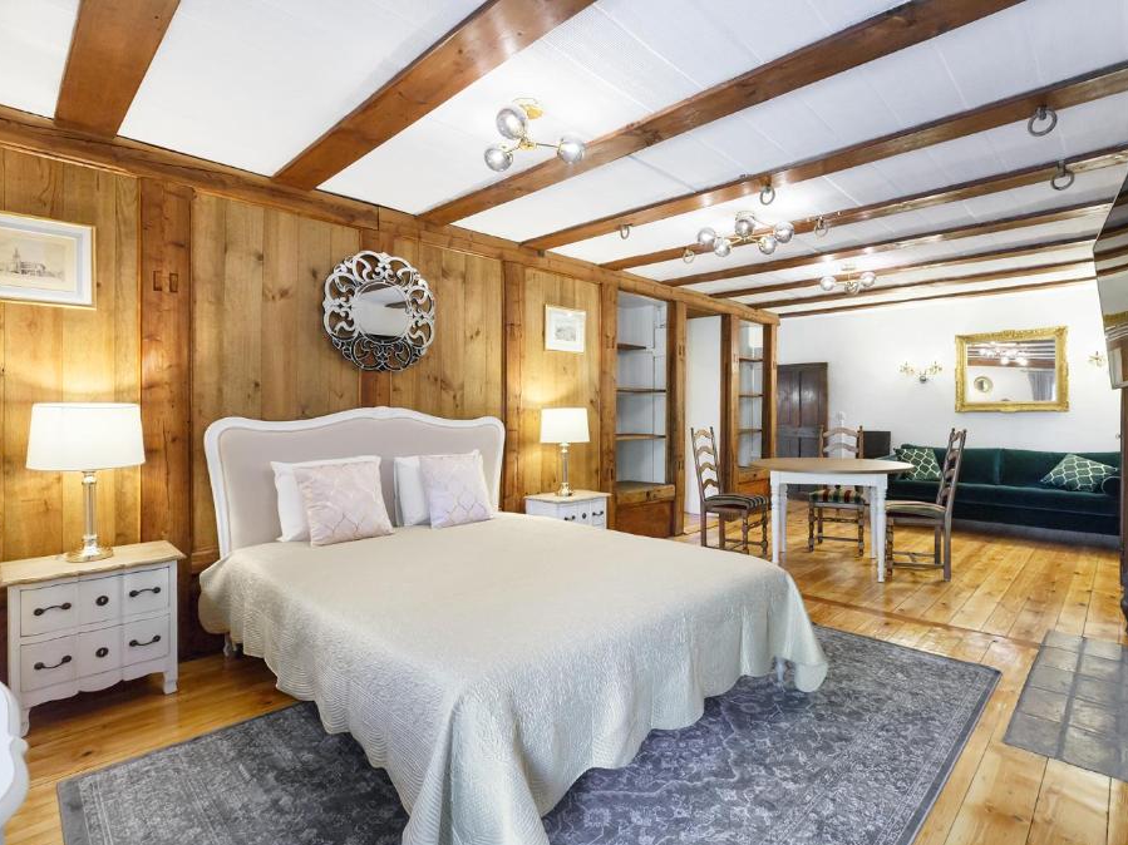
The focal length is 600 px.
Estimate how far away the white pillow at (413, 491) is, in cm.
340.6
